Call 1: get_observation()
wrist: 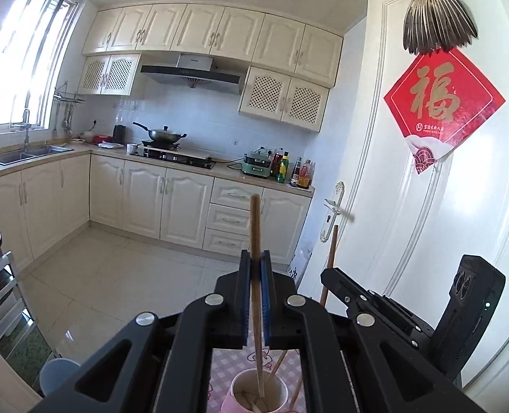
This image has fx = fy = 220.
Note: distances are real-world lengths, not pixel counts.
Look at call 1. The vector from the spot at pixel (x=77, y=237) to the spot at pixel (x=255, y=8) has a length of 8.5 ft.
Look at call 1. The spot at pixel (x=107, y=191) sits 5.6 ft from the camera.
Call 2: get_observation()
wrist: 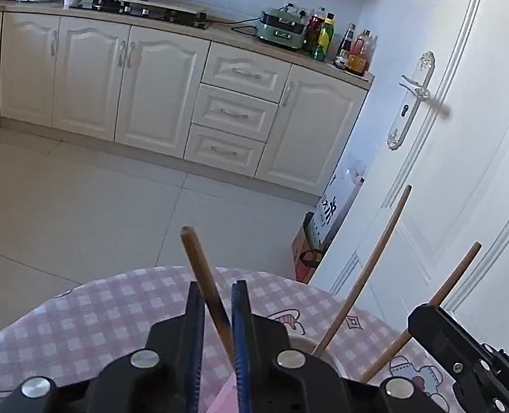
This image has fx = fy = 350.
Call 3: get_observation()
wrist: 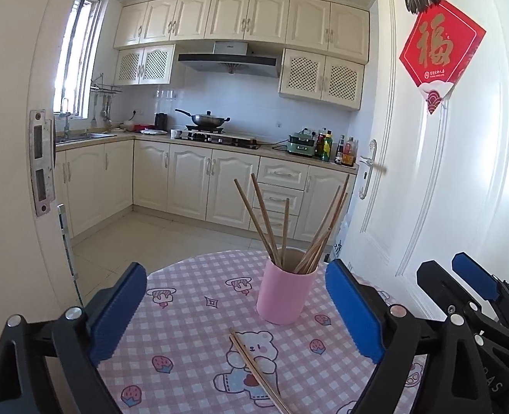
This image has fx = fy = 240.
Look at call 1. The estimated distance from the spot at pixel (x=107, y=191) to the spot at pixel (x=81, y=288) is 3.1 ft.
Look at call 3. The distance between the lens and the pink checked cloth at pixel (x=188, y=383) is 0.8 ft.
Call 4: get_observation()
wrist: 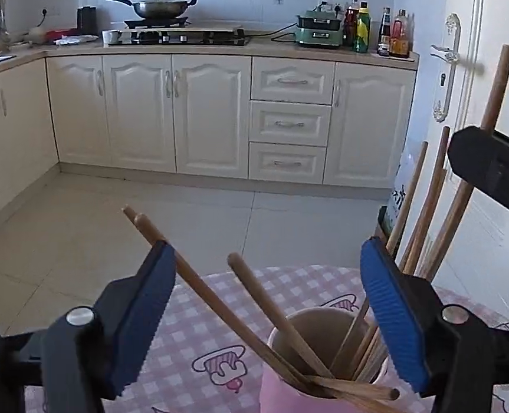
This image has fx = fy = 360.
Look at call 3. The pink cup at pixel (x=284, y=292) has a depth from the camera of 1.1 ft.
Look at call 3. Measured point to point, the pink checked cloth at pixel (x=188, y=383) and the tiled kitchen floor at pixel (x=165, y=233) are 6.1 ft apart.
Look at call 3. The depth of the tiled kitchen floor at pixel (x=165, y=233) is 6.4 ft.
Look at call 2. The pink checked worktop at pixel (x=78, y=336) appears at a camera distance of 0.9 ft.
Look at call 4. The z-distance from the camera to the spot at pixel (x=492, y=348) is 0.2 ft.
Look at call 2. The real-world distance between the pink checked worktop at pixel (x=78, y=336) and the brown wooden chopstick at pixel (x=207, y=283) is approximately 0.8 ft.
